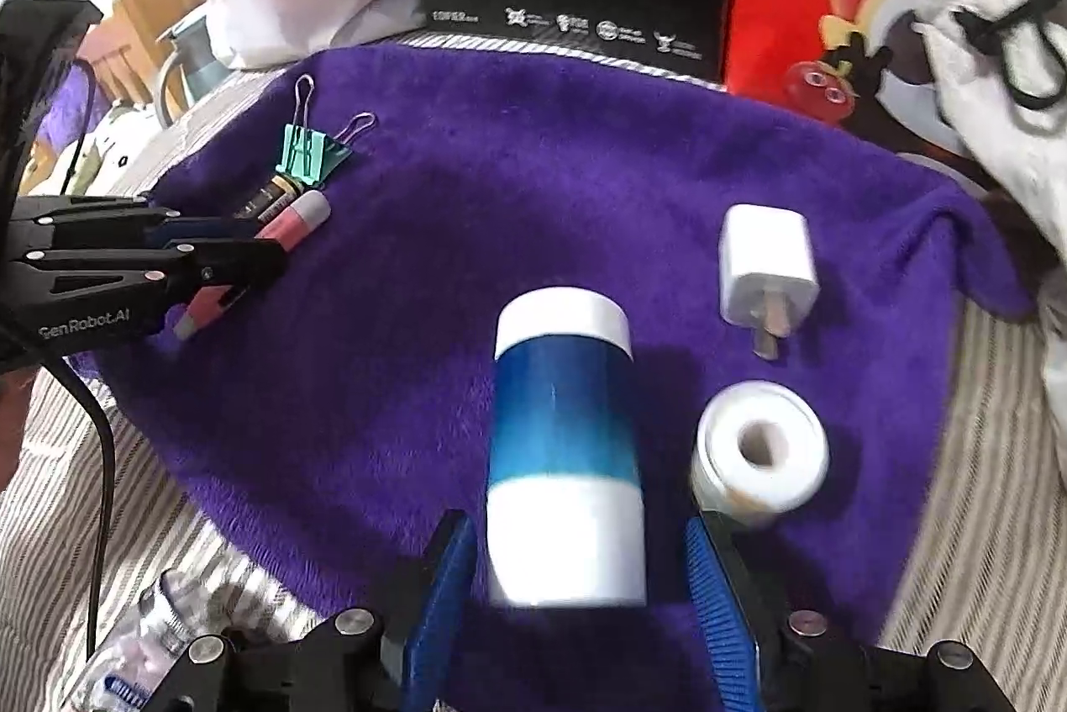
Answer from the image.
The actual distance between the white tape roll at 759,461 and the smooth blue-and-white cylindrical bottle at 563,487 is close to 4.7 cm.
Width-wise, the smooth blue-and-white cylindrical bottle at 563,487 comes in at 3.2 cm.
